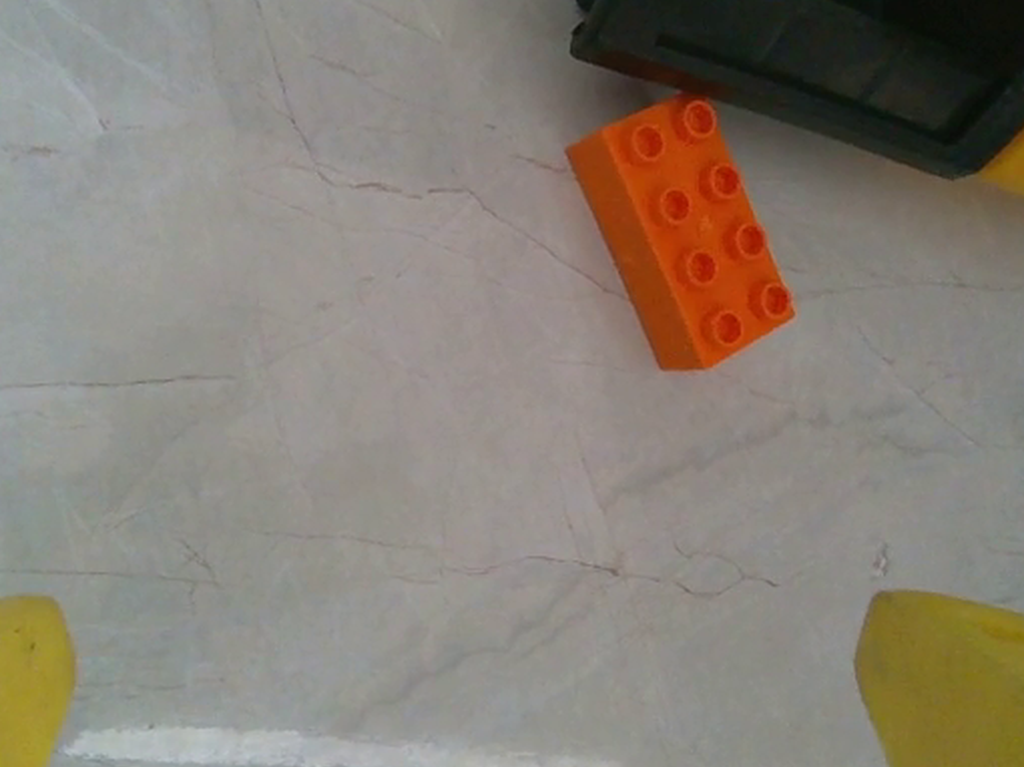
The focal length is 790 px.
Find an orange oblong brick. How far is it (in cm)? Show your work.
Location: (679, 235)
Edge pixels: (632, 113), (734, 351)
Apparent span = √((734 - 632)² + (351 - 113)²) = 259 px
Real span ≈ 6.2 cm
Depth = focal length · real span / apparent span = 790 · 6.2 / 259 = 18.9 cm
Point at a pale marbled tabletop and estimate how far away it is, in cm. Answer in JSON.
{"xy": [187, 256], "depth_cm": 17.0}
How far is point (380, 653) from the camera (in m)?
0.180
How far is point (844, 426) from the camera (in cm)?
22.8
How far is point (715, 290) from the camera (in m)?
0.192
